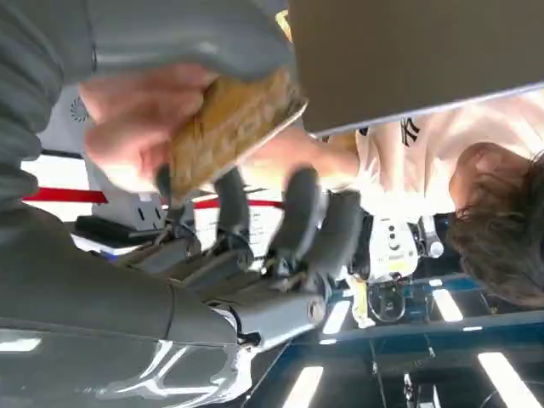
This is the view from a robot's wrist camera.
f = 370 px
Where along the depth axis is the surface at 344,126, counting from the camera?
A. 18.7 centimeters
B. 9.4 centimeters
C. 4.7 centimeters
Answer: A
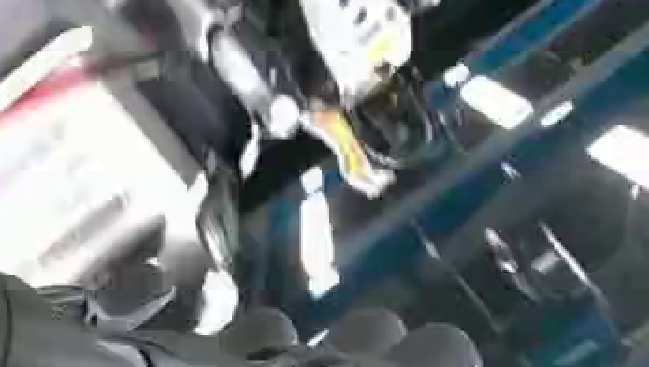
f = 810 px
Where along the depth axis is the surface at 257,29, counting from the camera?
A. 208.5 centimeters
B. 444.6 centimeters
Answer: A
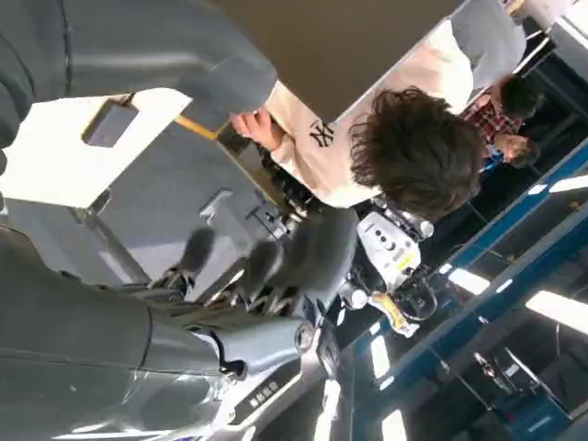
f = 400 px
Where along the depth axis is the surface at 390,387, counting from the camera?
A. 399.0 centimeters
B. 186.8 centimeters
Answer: A
